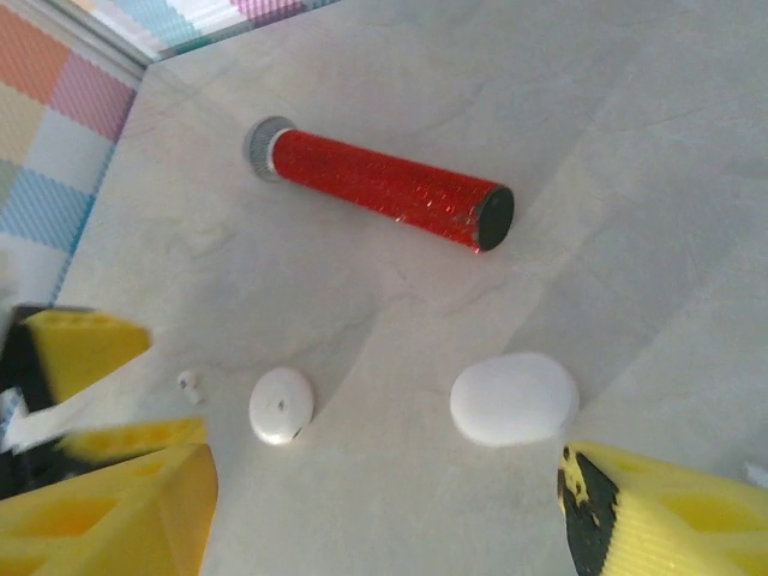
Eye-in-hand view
1. If the image were rotated by two quarter turns, would the white oval case seen at (515, 399) sit on the left or right? Answer in JSON.
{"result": "left"}
2. Which half of the picture would contain the tiny white earbud seen at (189, 384), left or right, after a flip that keeps the left and right edges where they are? Answer in JSON.
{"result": "left"}
